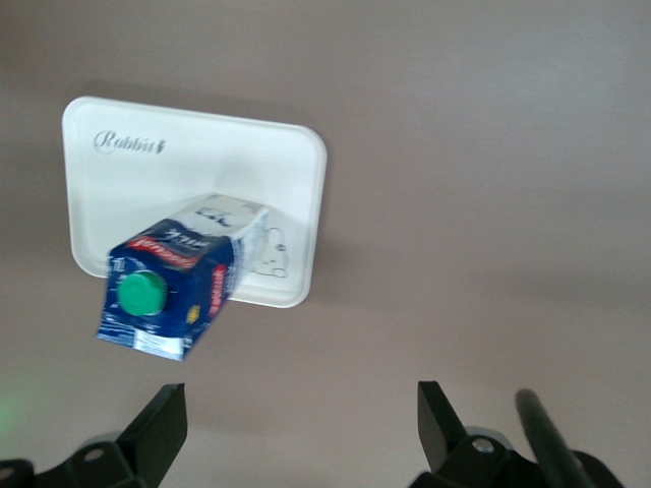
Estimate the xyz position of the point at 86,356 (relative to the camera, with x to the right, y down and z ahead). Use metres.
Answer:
(-0.347, 0.159, 0.561)

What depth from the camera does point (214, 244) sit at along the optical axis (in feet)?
1.117

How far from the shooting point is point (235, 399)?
55.5cm

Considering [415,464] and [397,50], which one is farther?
[415,464]

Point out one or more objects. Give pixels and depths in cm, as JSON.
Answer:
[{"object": "tray", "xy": [203, 164], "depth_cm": 45.4}, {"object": "milk", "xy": [182, 287], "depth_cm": 28.9}]

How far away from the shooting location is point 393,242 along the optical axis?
462 millimetres

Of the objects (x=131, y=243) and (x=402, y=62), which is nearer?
(x=131, y=243)

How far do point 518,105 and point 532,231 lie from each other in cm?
13.8

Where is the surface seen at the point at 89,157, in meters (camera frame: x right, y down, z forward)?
(-0.285, -0.106, 0.466)

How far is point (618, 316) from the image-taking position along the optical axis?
45.9 cm

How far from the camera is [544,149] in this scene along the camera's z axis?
0.414 metres

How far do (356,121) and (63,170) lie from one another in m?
0.361

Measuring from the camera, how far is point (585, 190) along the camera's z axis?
422 mm

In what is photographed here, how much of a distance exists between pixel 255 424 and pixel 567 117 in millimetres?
550

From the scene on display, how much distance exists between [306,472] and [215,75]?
55.4cm

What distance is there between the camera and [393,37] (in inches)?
15.66

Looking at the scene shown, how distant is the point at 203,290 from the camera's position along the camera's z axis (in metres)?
0.313
